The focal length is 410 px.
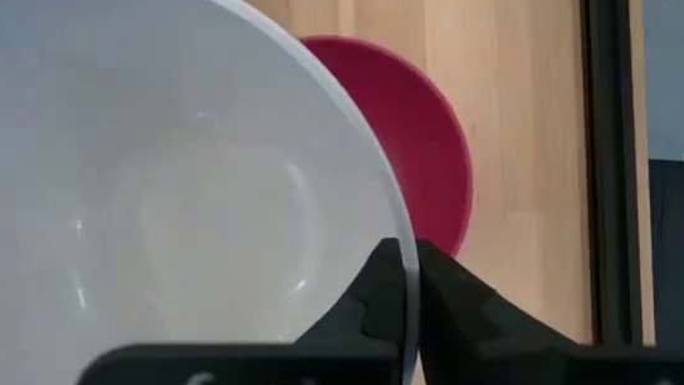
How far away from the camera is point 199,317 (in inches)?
5.49

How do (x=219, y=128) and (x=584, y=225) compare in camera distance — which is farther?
(x=584, y=225)

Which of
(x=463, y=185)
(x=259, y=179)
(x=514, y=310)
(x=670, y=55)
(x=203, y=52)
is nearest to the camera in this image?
(x=514, y=310)

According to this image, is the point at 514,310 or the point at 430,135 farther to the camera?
the point at 430,135

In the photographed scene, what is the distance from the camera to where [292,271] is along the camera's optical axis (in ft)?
0.435

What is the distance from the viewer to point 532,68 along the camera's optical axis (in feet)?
0.831

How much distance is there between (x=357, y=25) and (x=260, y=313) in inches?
8.09

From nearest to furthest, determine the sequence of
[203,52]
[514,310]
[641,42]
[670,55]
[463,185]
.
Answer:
[514,310] < [203,52] < [463,185] < [641,42] < [670,55]

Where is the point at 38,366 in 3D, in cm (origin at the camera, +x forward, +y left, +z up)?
(13.2, 9.8, -5.6)

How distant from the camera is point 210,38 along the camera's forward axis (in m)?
0.106

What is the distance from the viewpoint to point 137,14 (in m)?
0.104

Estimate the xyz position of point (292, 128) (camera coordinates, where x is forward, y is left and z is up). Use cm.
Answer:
(11.8, 1.4, 1.8)

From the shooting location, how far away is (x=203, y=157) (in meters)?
0.133

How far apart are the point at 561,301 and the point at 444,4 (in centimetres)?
20.6

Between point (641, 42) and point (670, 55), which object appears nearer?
point (641, 42)

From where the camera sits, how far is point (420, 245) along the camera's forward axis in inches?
3.83

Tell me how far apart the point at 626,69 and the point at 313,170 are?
0.219 m

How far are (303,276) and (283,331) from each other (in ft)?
0.064

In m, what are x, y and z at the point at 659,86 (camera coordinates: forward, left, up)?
(1.041, -0.855, 0.286)

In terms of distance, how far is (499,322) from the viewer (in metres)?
0.062

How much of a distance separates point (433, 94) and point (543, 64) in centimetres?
11.3

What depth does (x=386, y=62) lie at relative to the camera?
193 millimetres

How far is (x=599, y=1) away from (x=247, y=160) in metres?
0.240
